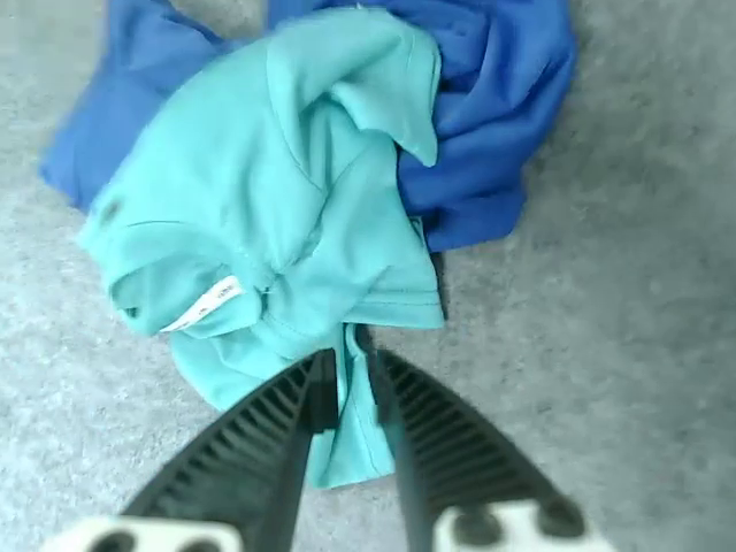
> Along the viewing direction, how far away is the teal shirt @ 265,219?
approx. 20.1 centimeters
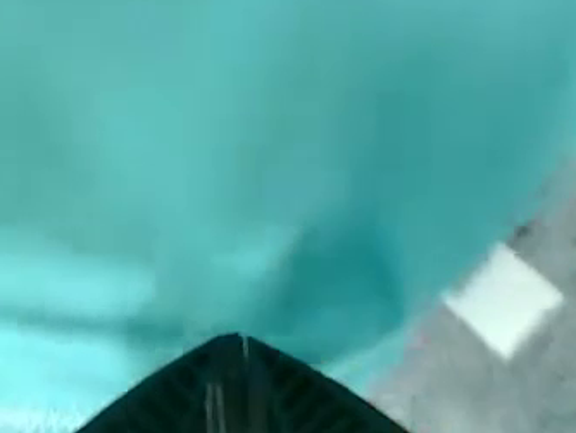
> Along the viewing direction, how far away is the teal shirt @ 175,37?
approx. 10.8 centimeters
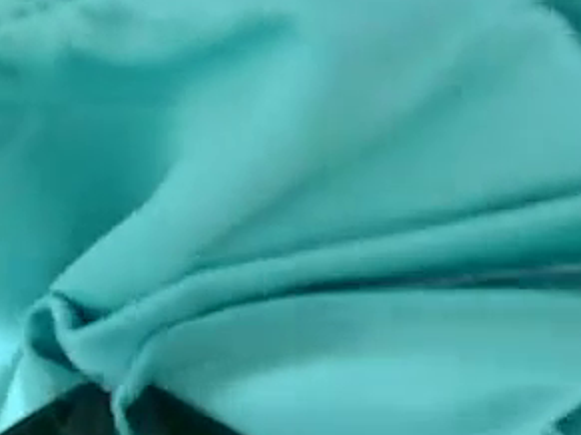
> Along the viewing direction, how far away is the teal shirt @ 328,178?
approx. 12.5 centimeters
